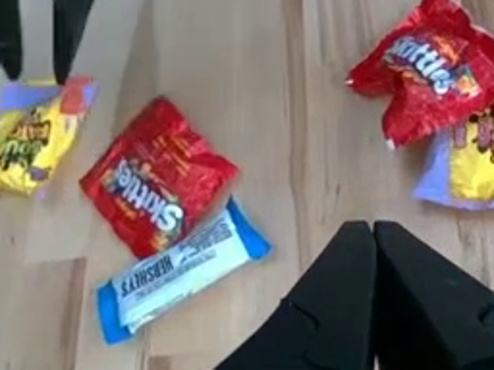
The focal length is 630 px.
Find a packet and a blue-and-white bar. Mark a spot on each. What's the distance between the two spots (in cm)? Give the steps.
Packet: pixel (29, 137), depth ≈ 38.1 cm
Blue-and-white bar: pixel (182, 272), depth ≈ 30.3 cm
Offset in the image plane ≈ 12.9 cm
Depth offset = 38.1 - 30.3 = 7.8 cm
Straight-line distance = sqrt(offset in the image plane^2 + depth offset^2) = sqrt(12.9^2 + 7.8^2) = 15.1 cm
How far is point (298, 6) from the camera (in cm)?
36.5
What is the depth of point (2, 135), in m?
0.40
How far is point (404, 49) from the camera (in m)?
0.31
